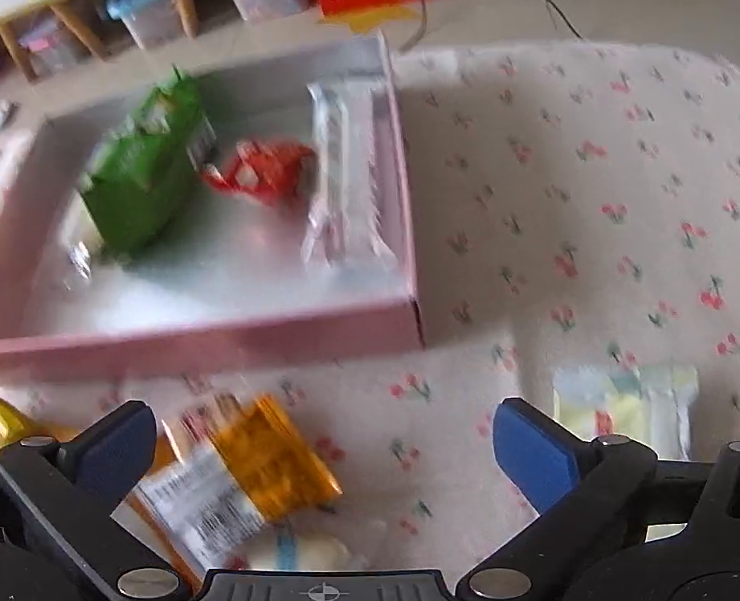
[request] How far away from the viewer does the pink box at x=197, y=349 sit? Round it.
[reply] 10 in.
[request] closer to camera: point x=632, y=75 or point x=675, y=416?
[reply] Point x=675, y=416.
[request] Can you tell how far the orange wrapper at x=261, y=465 is from the camera? Round it.
[reply] 9 in.
[request] Find the distance between point x=675, y=416 and the pink box at x=197, y=349. Round it.
[reply] 8 in.
[request] Which is nearer to us in this shot, the pale yellow packet at x=627, y=405 or point x=231, y=7?
[reply] The pale yellow packet at x=627, y=405.
[request] Can you estimate how far the orange wrapper at x=261, y=465 is from the pale yellow packet at x=627, y=405? Round it.
[reply] 6 in.
[request] Could you estimate how much farther point x=447, y=239 is from the camera than point x=377, y=527? Round it.
[reply] 3 in.
[request] How far does point x=55, y=78 sit from point x=583, y=120? Round it.
[reply] 49 in.
